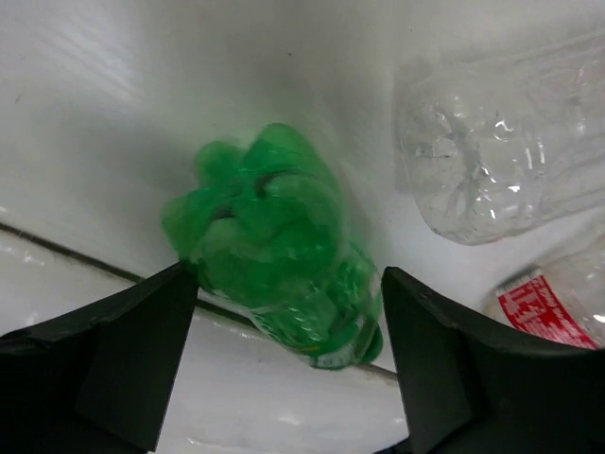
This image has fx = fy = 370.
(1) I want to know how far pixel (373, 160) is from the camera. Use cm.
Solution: about 17 cm
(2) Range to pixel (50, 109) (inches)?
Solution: about 5 in
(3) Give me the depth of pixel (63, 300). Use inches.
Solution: about 7 in
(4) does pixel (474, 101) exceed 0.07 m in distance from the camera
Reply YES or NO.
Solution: YES
